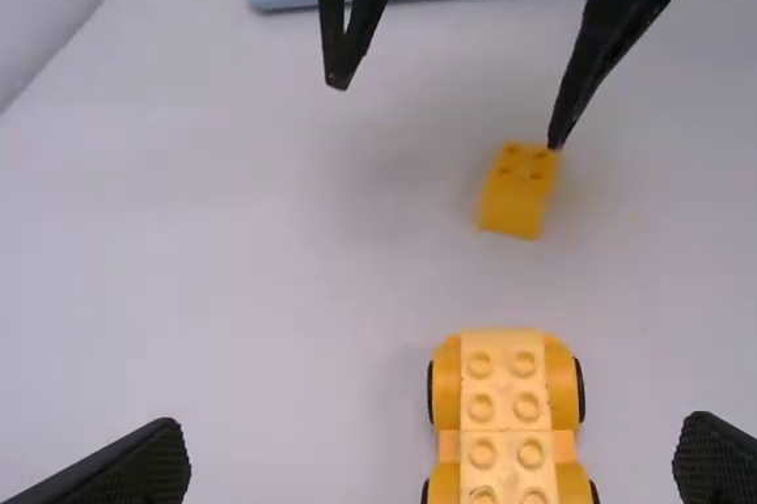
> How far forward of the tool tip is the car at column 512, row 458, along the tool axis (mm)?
About 55mm.
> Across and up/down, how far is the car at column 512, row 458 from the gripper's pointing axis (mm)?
27mm to the right, then 64mm down.
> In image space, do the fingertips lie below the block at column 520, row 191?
Yes.
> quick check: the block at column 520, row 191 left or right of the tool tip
Right.
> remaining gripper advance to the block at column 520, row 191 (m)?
About 0.180m.
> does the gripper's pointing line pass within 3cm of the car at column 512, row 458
No.
